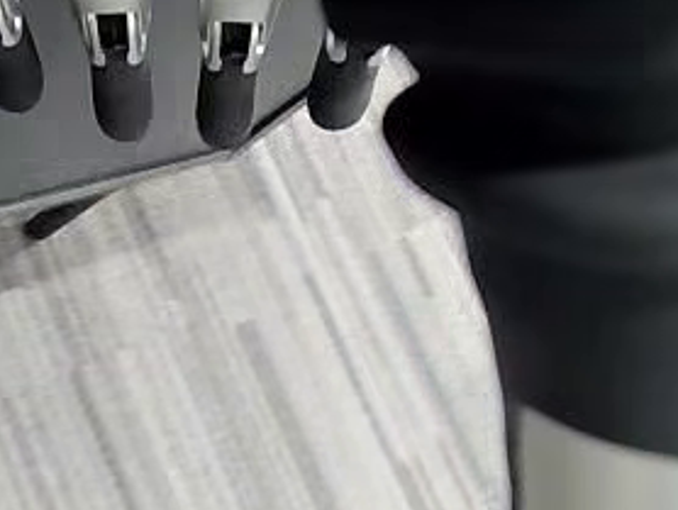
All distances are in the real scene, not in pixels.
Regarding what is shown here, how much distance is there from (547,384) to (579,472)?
0.037 feet

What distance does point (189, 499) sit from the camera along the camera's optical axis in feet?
2.365

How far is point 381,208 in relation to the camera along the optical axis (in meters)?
1.032

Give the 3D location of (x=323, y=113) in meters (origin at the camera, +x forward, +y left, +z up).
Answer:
(0.197, 0.005, 0.036)

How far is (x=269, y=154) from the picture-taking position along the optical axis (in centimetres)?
93.7

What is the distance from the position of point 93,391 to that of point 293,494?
0.252m

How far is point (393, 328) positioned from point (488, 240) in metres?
0.911

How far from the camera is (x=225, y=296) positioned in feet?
2.712

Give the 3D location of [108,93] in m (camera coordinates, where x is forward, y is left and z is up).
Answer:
(0.156, 0.050, 0.035)

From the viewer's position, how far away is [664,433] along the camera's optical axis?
0.261 feet

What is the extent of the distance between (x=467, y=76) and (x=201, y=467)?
0.727 metres

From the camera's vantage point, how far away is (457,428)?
998 mm

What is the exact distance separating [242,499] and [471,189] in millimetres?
747

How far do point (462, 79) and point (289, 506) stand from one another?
2.583ft

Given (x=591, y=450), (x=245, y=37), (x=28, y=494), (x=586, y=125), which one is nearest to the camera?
(x=586, y=125)

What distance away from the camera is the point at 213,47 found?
155 mm

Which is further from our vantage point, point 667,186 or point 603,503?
point 603,503

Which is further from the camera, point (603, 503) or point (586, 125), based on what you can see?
point (603, 503)

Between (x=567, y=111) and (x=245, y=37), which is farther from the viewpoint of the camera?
(x=245, y=37)

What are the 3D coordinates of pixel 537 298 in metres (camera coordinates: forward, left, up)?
(0.078, -0.018, -0.004)

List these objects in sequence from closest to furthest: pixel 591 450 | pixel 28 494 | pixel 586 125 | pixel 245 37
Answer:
1. pixel 586 125
2. pixel 591 450
3. pixel 245 37
4. pixel 28 494

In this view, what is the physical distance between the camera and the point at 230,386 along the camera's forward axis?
795 mm

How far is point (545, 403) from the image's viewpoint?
86mm
